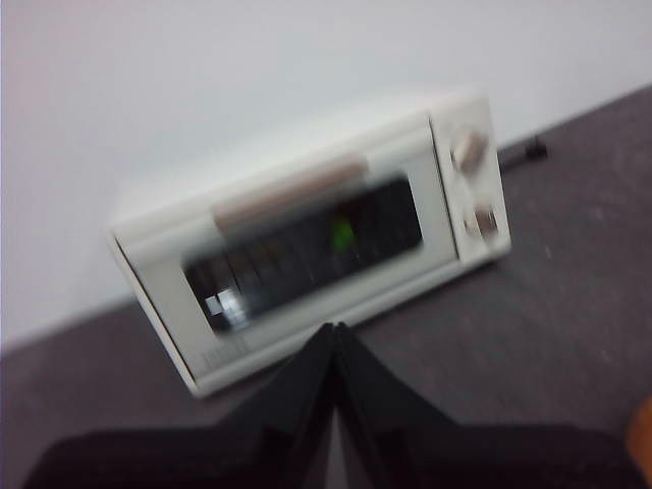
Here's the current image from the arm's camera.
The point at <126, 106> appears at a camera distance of 68.0 cm.
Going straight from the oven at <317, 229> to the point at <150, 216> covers 14.2 cm.
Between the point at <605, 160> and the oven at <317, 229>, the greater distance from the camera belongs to the point at <605, 160>.
